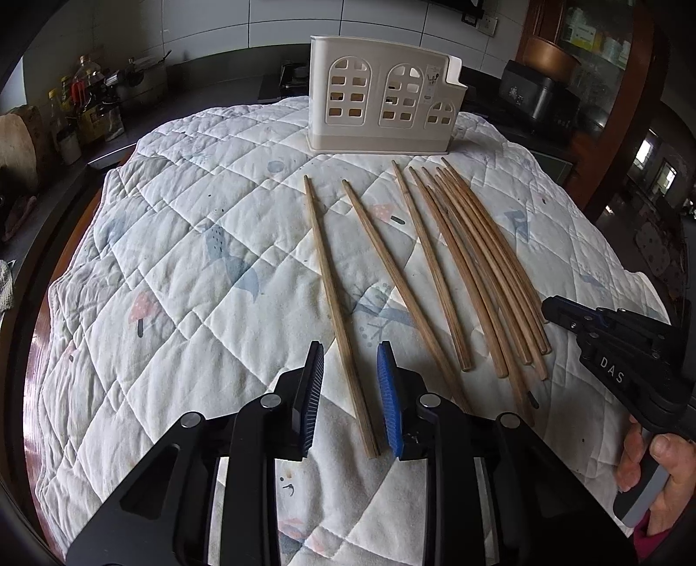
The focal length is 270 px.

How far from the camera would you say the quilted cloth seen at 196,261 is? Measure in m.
0.180 metres
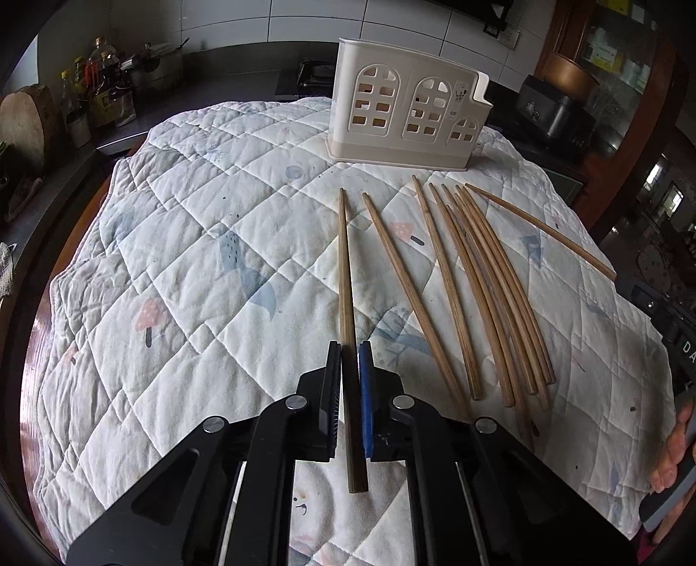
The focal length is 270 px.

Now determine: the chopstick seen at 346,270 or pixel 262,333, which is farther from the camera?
the chopstick seen at 346,270
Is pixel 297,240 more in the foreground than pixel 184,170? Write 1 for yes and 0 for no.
1
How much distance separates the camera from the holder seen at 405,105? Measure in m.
0.233 metres
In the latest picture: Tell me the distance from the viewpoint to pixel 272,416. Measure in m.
0.064 metres
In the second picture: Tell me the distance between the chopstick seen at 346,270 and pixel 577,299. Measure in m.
0.257 metres
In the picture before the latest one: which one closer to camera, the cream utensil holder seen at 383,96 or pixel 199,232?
pixel 199,232
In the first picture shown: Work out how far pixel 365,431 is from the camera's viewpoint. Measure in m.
0.121 metres
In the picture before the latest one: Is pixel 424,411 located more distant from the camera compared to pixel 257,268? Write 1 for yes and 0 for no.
0
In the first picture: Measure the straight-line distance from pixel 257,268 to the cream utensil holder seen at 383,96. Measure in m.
0.225 metres
